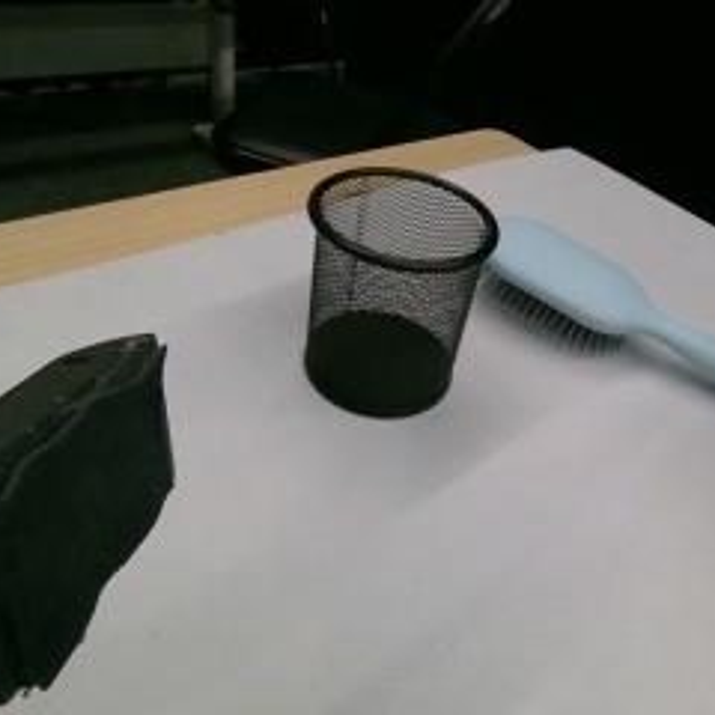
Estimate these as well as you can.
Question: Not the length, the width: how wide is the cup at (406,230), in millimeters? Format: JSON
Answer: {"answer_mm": 77}

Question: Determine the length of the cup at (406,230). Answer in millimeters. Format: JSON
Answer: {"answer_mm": 127}

